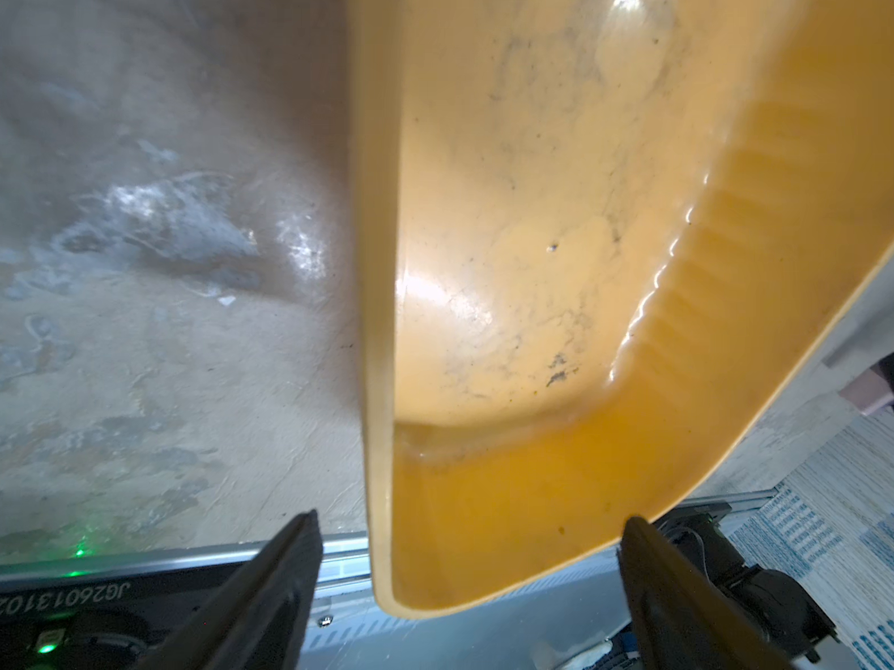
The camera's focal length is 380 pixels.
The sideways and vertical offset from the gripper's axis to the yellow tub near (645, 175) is 2.5 in to the right and 2.7 in up.
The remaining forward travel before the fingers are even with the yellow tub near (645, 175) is 3.5 in.
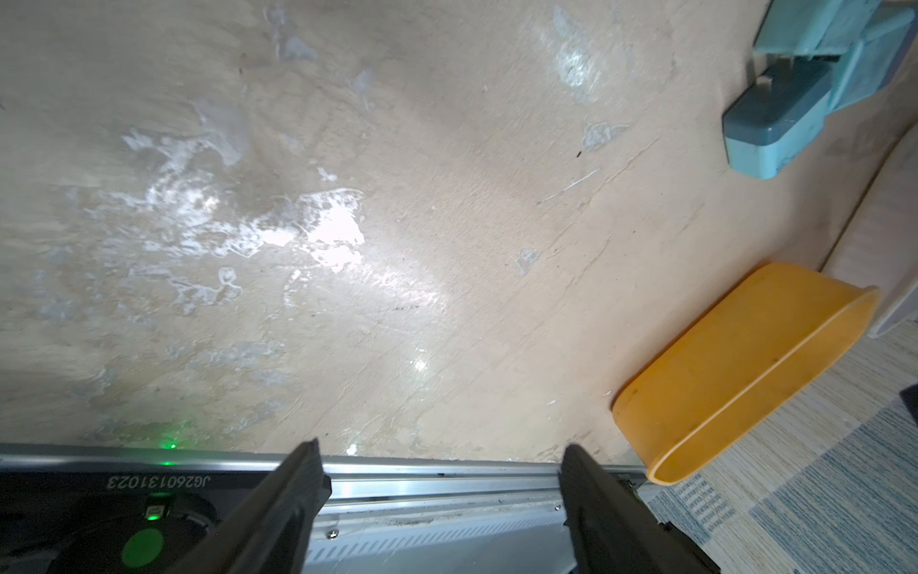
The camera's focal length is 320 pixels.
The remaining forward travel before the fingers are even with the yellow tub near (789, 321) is 6.5 in.
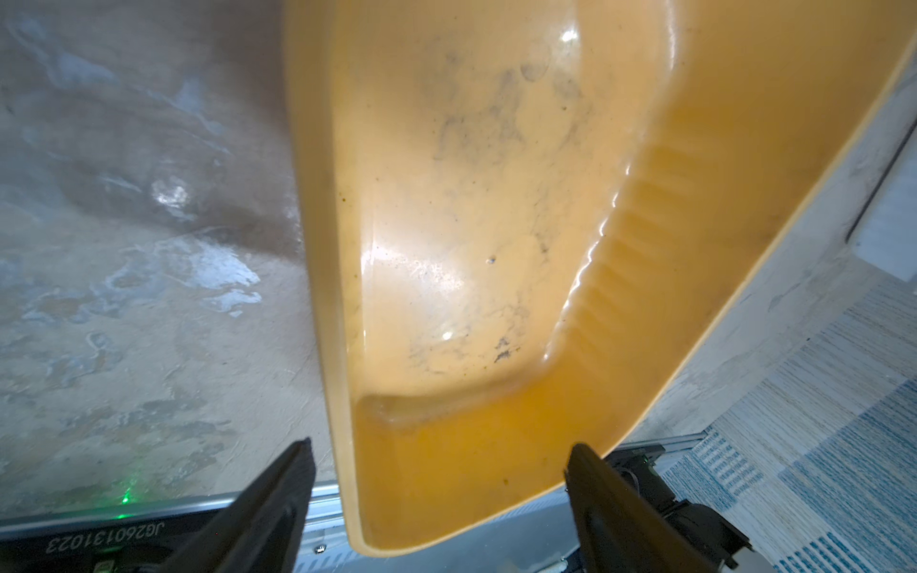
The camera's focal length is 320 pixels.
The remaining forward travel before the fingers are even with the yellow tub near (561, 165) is 3.3 in.
